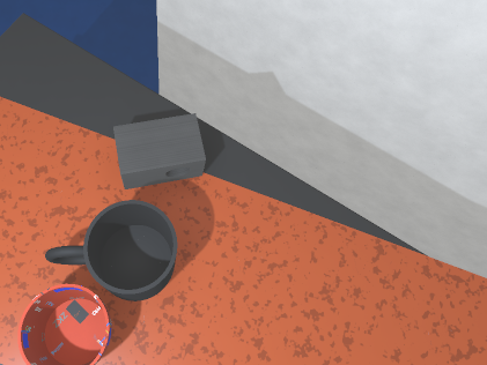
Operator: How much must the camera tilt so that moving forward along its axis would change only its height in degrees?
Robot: Approximately 19°
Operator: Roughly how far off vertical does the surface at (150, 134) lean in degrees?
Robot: Approximately 90°
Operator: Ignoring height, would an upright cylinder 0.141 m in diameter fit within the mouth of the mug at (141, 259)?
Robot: No
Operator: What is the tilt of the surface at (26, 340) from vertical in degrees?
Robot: Approximately 3°
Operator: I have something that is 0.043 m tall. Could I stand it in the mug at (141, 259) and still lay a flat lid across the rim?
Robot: Yes
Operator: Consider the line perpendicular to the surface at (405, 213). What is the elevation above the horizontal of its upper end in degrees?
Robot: Approximately 0°
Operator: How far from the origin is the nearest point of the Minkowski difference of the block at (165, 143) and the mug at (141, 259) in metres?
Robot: Approximately 0.039 m
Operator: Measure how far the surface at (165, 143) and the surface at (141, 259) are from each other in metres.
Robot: Approximately 0.127 m
